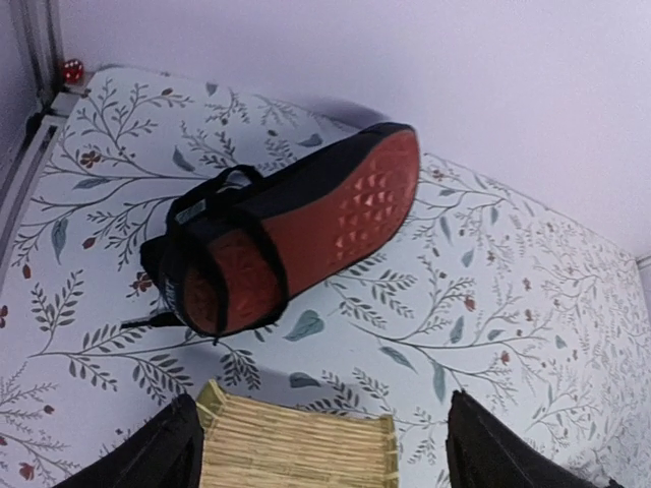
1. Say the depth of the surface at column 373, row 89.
30.4 centimeters, roughly.
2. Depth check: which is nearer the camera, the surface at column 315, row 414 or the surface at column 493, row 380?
The surface at column 315, row 414, it seems.
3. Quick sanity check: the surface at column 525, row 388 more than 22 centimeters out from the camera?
yes
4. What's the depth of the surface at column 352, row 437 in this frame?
That's 19.6 centimeters.
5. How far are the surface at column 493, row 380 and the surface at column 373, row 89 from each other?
30.5 centimeters
